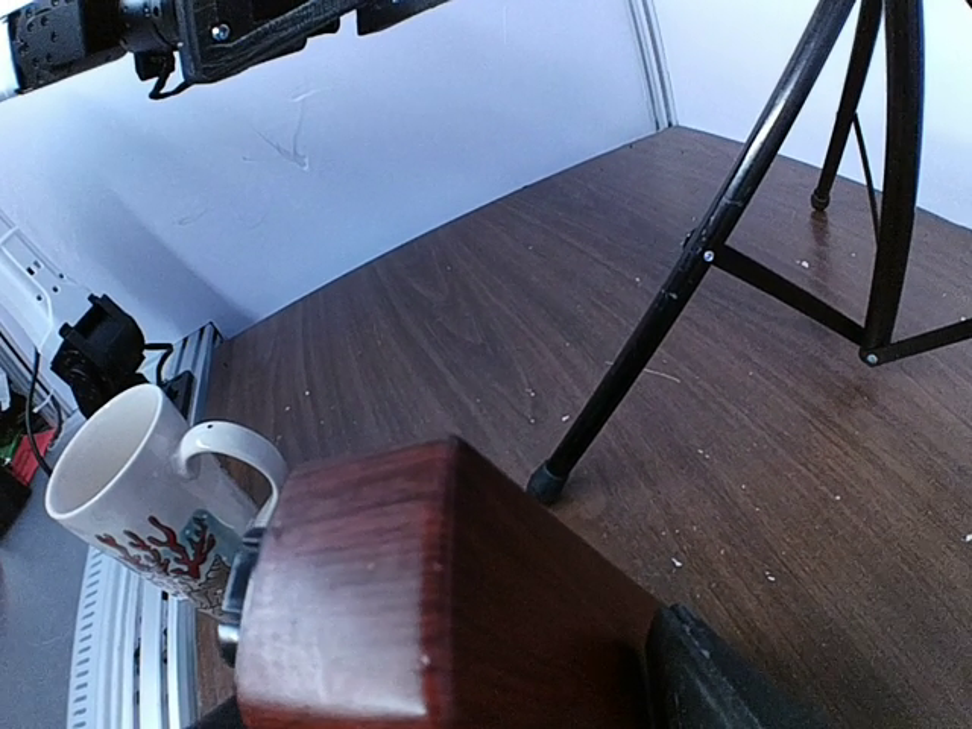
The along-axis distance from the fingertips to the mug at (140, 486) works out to nine centimetres.
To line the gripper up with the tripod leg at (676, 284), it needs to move seven centimetres to the right.
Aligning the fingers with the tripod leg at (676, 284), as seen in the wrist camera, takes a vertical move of four centimetres up.
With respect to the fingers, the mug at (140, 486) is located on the left.
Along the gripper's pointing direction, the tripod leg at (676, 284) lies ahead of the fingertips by fourteen centimetres.
